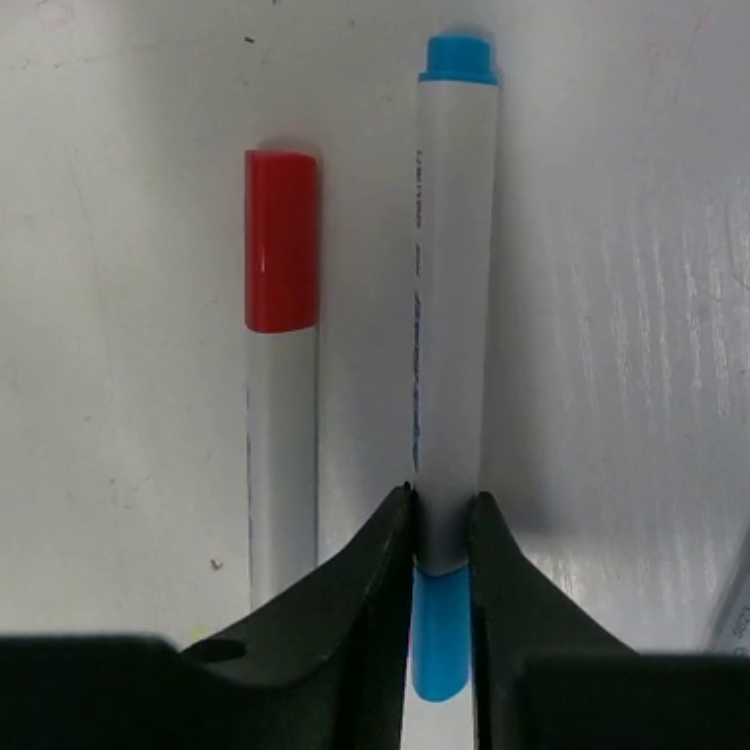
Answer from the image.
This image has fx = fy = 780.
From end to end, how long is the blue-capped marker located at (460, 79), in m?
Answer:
That's around 0.121 m.
